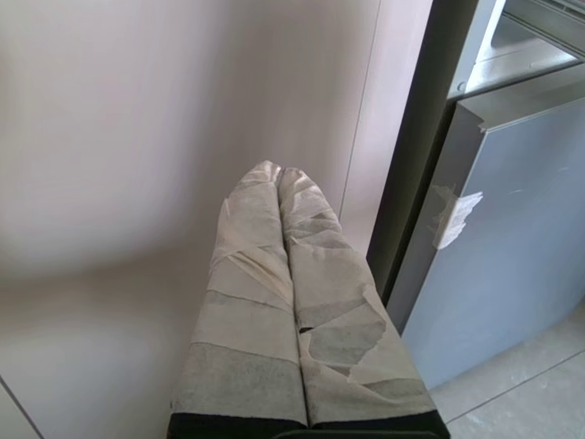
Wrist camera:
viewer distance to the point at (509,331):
119.2cm
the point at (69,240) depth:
48.4cm
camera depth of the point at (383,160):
66.6cm
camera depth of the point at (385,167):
67.6cm
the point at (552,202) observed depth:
79.0cm
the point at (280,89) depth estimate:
49.5cm
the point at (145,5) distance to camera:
37.0cm
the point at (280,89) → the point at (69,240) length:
25.3cm
